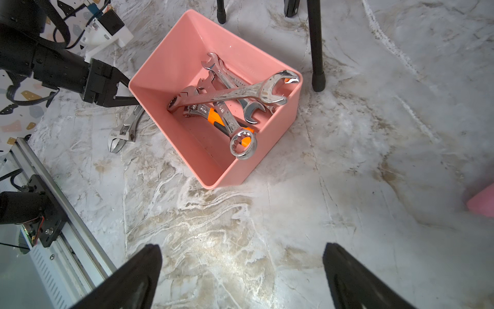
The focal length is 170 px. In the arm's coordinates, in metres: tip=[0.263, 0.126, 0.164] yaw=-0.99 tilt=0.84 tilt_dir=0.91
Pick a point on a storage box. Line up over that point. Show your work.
Storage box: at (172, 70)
Where the gripper would land: (282, 230)
Gap right in the image ~ -0.168 m
Gap up in the image ~ 0.242 m
Image right, in the arm's axes = (cos(yaw), sin(yaw)) = (cos(-0.99), sin(-0.99)) = (0.549, -0.836)
Image up, in the arm's axes = (-sin(yaw), cos(yaw)) = (0.836, 0.549)
Move = gap right * image right + gap up * image up = -0.168 * (0.549, -0.836) + 0.242 * (0.836, 0.549) = (0.110, 0.273) m
Target = tip + move = (0.263, 0.126) + (0.110, 0.273) = (0.373, 0.399) m
Length of the move = sqrt(0.110**2 + 0.273**2) = 0.294 m
Lined up already (within 0.02 m)? 0.294 >= 0.02, so no
